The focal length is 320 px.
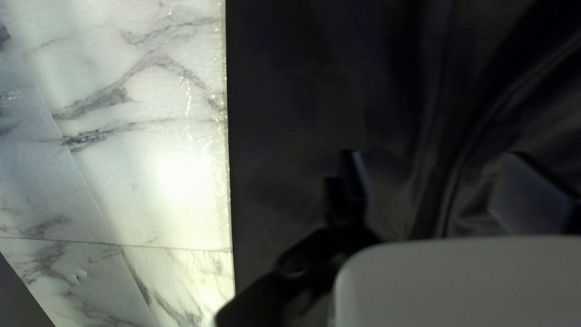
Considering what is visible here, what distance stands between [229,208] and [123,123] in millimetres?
90

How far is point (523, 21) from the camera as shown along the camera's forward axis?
0.14 m

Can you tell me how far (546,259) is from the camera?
0.252 ft

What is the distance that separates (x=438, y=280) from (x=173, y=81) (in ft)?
0.59

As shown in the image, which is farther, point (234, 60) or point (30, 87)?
point (30, 87)

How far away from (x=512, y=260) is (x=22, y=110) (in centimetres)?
30.0

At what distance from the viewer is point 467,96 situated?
0.530 feet

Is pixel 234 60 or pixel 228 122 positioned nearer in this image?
pixel 234 60

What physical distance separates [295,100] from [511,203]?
4.66 inches

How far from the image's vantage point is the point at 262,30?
0.17 m

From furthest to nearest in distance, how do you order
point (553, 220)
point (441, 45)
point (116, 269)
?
point (116, 269)
point (441, 45)
point (553, 220)

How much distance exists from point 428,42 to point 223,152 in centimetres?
13.2

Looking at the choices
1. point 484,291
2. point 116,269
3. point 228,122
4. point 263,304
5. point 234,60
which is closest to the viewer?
point 484,291

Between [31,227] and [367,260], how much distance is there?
1.135 feet

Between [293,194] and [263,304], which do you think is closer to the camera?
[263,304]

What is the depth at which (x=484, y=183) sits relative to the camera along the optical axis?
178 millimetres

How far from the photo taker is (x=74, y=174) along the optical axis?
25.8 cm

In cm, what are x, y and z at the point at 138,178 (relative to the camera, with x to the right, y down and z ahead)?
(-11.3, 0.5, 24.3)

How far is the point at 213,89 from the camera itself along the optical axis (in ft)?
0.64

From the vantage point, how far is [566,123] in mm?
153

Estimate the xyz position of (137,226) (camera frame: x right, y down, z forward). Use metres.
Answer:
(-0.126, 0.044, 0.270)

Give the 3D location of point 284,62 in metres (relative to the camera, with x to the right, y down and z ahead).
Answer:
(-0.004, -0.059, 0.176)

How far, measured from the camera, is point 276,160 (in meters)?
0.21
